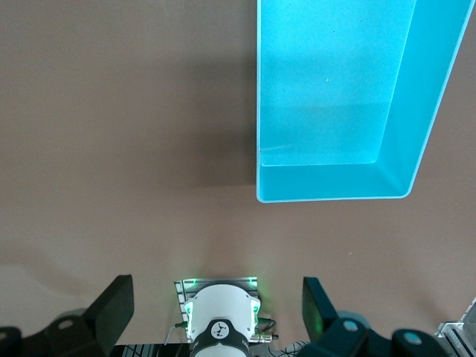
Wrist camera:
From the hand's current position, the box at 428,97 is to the right.
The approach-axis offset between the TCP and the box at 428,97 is 9.5 inches.
